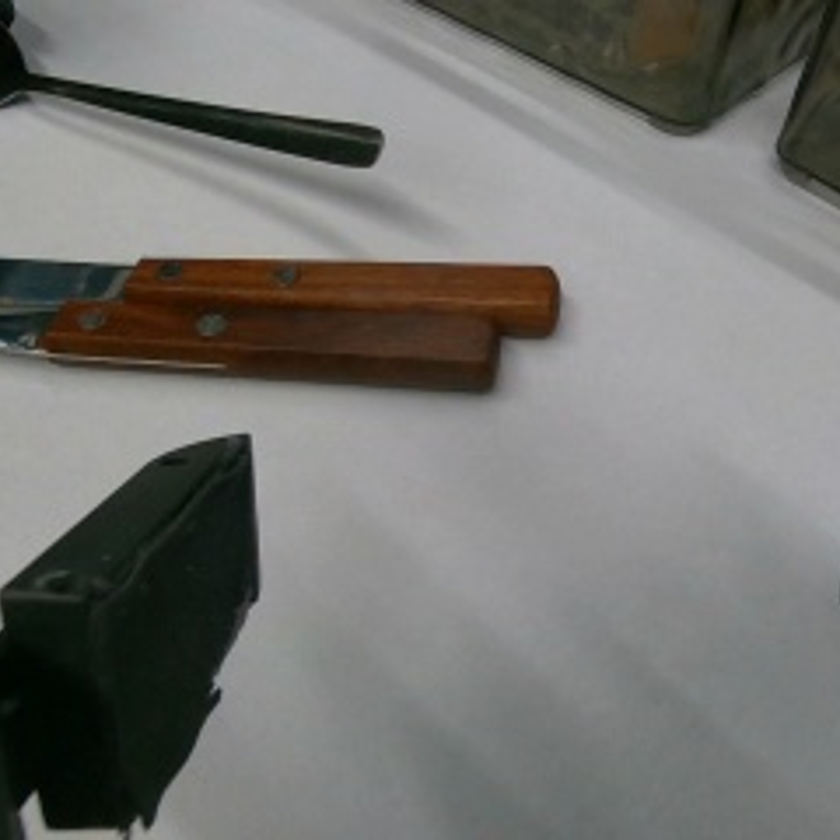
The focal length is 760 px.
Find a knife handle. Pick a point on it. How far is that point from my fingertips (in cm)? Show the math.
Where the fingertips would meet: pixel (535, 464), depth ≈ 11.2 cm
Knife handle: pixel (498, 292), depth ≈ 16.6 cm
Forward = object depth - fingertip depth = 16.6 - 11.2 = 5.4 cm
Right of the fingertips ≈ -0.4 cm
Down from the fingertips ≈ -3.4 cm
Straight-line distance = √(forward² + right² + down²) = √(5.4² + (-0.4)² + (-3.4)²) = 6.4 cm
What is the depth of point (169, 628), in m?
0.070
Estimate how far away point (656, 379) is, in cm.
16.4
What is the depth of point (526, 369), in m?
0.166
